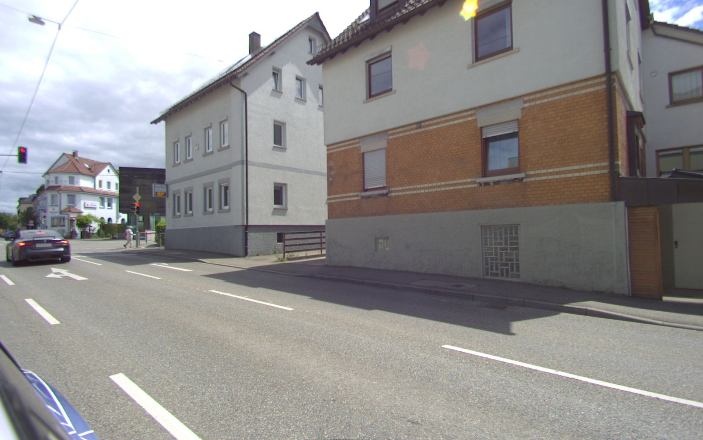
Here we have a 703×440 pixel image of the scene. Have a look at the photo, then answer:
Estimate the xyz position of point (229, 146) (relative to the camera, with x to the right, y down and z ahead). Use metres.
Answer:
(-5.75, -3.46, 18.09)

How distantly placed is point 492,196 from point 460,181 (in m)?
0.95

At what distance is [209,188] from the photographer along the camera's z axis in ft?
65.0

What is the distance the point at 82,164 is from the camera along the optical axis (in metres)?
61.8

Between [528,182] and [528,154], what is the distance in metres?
0.65

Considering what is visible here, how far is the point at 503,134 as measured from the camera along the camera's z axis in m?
9.51

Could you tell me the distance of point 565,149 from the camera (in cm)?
820

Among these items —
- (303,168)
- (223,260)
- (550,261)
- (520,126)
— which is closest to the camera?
(550,261)

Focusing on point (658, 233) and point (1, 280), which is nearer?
point (658, 233)

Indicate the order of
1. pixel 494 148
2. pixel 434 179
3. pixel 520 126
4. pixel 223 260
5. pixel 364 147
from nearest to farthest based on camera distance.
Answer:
pixel 520 126
pixel 494 148
pixel 434 179
pixel 364 147
pixel 223 260

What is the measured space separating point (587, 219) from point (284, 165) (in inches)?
560

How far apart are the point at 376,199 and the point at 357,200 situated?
0.85 metres

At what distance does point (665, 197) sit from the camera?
23.1 feet

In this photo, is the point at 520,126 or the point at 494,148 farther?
the point at 494,148

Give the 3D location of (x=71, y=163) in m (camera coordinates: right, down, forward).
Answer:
(-44.82, -8.81, 59.63)

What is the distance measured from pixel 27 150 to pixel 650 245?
29.6 m

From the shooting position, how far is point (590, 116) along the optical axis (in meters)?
7.88

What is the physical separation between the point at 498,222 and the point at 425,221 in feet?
6.78

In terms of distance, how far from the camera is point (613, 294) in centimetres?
737

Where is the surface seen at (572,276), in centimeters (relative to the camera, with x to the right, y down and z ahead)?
(499, 123, 806)

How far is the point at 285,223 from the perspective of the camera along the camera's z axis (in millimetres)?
18914

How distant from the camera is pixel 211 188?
64.6ft

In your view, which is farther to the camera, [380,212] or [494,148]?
[380,212]
